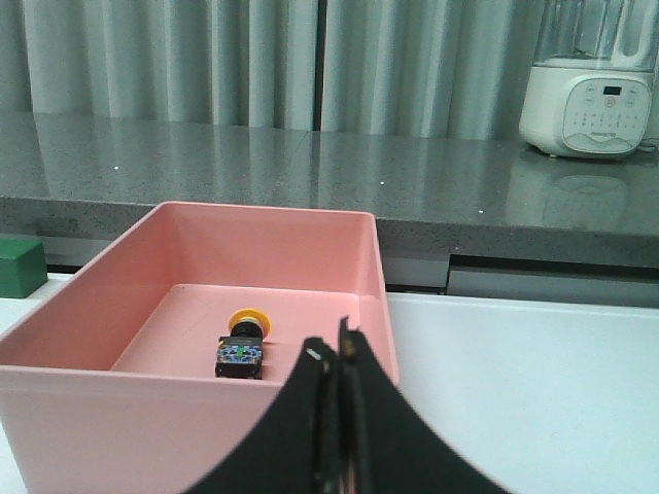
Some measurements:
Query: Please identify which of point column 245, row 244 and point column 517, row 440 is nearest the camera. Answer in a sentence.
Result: Pretty sure it's point column 517, row 440.
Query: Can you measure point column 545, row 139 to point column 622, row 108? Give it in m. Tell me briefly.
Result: About 0.128 m.
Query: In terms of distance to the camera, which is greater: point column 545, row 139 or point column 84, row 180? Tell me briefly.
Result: Point column 545, row 139, by depth.
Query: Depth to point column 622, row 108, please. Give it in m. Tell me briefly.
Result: 0.872 m.
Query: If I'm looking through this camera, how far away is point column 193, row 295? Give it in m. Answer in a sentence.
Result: The depth is 0.569 m.
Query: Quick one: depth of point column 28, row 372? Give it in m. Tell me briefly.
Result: About 0.278 m from the camera.
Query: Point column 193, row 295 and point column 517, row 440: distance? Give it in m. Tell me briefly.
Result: Close to 0.357 m.
